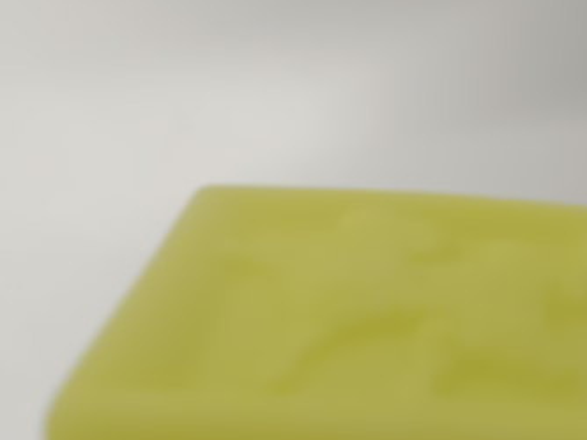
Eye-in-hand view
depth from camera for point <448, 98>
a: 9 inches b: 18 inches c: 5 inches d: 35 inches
a
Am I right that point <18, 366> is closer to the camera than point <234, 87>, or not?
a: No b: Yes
a
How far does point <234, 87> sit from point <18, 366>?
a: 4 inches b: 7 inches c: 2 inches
a
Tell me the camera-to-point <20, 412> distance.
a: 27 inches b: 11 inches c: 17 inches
b
